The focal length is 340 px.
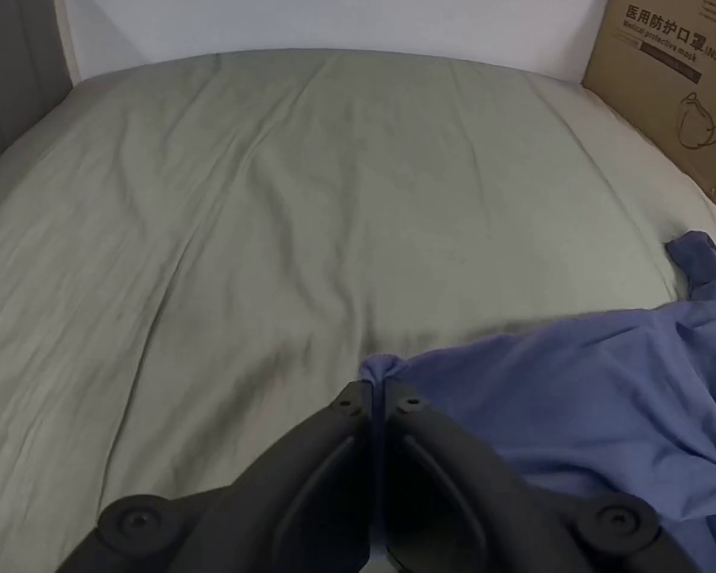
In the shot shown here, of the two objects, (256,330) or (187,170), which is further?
(187,170)

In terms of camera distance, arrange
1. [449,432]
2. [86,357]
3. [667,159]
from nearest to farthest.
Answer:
[449,432] < [86,357] < [667,159]

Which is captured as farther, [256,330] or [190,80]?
[190,80]

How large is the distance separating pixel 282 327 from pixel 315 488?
173 millimetres

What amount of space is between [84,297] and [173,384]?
0.125 m

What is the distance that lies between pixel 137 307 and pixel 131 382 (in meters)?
0.063

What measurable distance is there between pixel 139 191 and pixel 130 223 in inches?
2.02

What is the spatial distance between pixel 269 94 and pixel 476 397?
20.42 inches

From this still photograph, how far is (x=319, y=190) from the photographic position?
1.076 ft

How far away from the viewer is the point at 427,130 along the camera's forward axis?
0.426 m

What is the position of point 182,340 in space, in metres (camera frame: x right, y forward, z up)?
(-0.124, 0.221, -0.040)

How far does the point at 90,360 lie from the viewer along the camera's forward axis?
201 mm

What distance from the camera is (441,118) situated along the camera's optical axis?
0.457 meters

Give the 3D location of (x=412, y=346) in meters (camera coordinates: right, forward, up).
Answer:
(0.037, 0.231, -0.042)

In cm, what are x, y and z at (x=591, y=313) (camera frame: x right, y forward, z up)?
(20.2, 25.2, -2.9)

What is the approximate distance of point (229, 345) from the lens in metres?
0.222

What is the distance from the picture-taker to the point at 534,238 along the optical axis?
306 mm

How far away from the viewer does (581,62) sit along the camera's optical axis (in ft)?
2.370

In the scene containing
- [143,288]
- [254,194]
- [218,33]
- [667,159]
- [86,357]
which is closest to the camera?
[86,357]

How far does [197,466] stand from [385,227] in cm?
23.8

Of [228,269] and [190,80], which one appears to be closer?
[228,269]

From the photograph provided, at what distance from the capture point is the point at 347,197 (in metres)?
0.324

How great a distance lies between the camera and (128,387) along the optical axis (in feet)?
0.640
